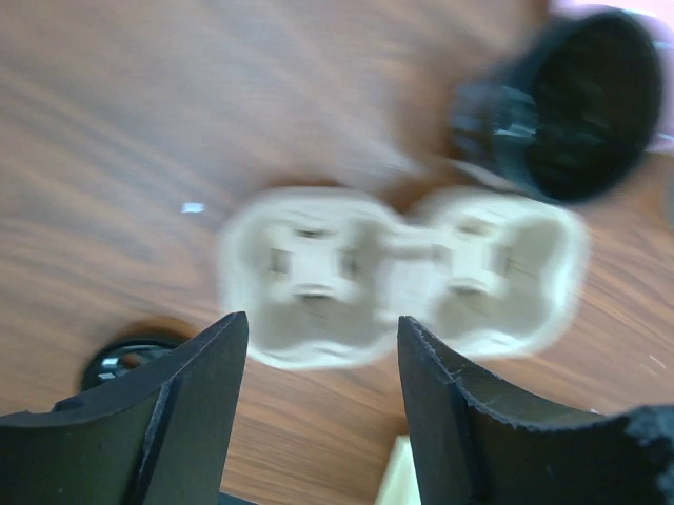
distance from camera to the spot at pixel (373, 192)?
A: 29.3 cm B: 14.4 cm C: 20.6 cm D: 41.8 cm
A
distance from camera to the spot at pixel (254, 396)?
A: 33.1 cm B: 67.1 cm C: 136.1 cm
A
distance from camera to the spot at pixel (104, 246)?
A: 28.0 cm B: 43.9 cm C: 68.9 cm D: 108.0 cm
A
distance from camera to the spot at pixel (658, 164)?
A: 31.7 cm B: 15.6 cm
A
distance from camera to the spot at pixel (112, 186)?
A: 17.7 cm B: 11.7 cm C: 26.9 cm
C
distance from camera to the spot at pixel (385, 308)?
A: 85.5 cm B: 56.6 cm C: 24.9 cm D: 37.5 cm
C
